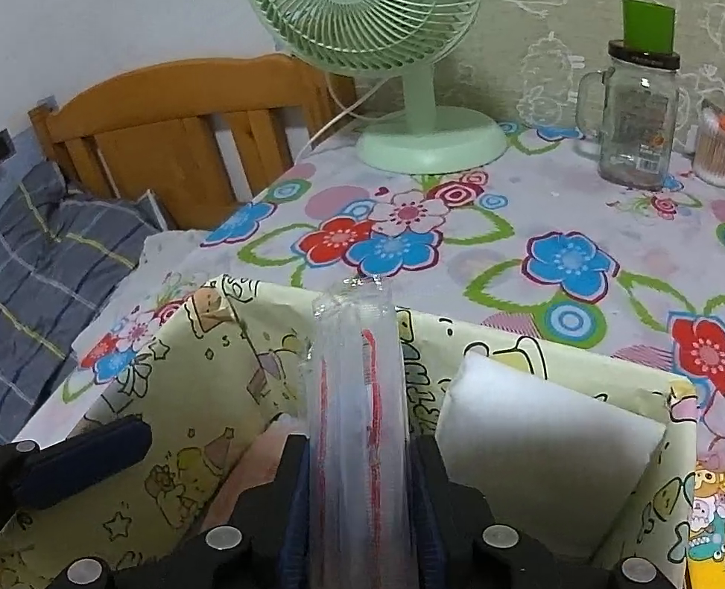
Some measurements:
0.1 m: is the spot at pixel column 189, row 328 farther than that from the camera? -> yes
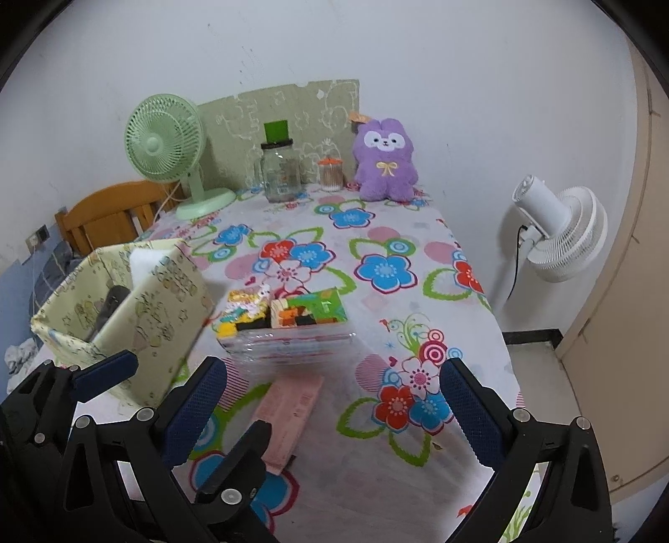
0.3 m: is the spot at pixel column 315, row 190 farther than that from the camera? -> yes
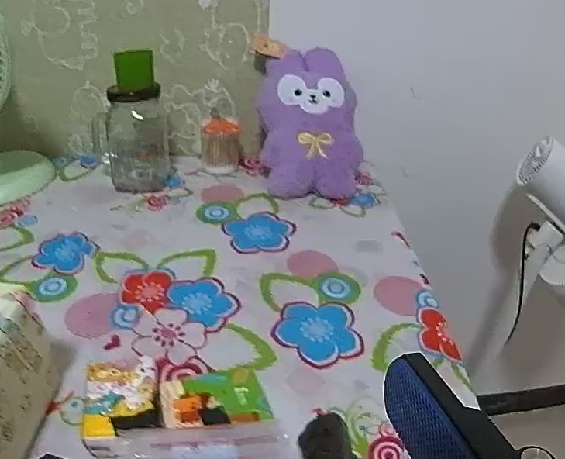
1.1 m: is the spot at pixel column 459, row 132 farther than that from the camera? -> no
